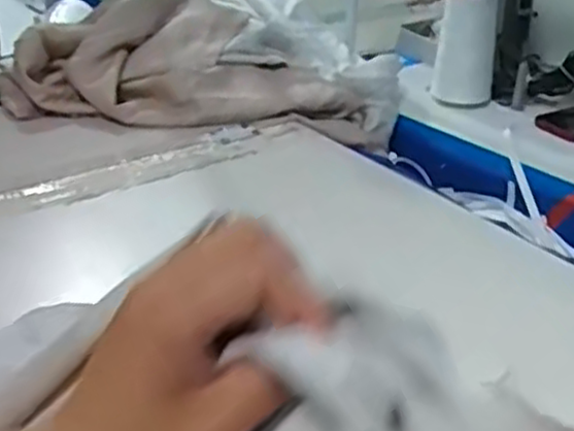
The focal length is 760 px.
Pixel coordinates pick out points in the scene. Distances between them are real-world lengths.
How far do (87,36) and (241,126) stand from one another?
0.221 meters

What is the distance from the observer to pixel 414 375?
297 millimetres

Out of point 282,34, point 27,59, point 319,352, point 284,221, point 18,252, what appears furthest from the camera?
point 282,34

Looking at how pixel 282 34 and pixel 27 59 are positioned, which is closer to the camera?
pixel 27 59

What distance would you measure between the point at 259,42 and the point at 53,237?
45.8 cm

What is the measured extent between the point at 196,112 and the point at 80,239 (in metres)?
0.216

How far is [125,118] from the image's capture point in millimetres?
899

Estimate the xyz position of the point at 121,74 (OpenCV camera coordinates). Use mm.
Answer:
(-203, -172, 928)

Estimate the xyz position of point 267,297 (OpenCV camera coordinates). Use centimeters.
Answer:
(-0.7, 2.8, 26.4)

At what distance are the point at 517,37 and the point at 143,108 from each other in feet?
2.108

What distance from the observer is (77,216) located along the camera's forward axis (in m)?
0.743

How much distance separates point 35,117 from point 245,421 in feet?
2.397

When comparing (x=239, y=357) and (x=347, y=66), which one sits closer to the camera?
(x=239, y=357)

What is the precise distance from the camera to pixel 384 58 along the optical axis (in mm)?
1119

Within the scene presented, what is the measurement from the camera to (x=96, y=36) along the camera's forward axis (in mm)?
937

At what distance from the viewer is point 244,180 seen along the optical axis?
0.834 metres

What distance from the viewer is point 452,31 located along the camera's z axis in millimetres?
1107

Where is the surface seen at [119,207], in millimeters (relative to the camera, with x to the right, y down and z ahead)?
(-166, -8, 760)

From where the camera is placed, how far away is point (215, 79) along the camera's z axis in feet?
3.165

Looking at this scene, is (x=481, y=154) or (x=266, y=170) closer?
(x=266, y=170)

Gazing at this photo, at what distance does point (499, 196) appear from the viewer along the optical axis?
96.1 cm

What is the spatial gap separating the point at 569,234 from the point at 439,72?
13.85 inches

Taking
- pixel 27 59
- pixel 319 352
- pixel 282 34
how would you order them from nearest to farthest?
1. pixel 319 352
2. pixel 27 59
3. pixel 282 34
